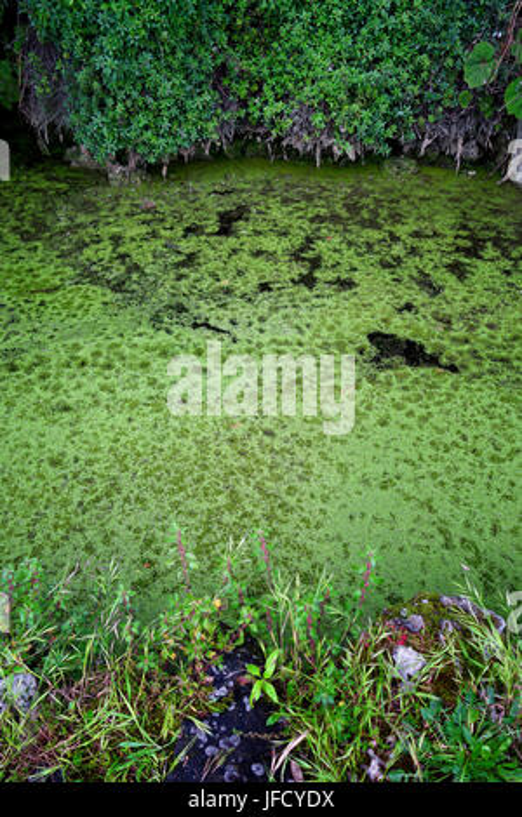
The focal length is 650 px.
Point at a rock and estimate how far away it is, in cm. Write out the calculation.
Pixel: (474, 611)
Edge pixels: (441, 597), (505, 624)
Apparent span = sqrt((505 - 441)**2 + (624 - 597)**2) = 69 px
Real span ~ 19.0 cm
Depth = focal length * real span / apparent span = 650 * 19.0 / 69 = 179.0 cm
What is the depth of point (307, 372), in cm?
255.0
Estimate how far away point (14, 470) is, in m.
2.204
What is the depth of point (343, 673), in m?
1.655
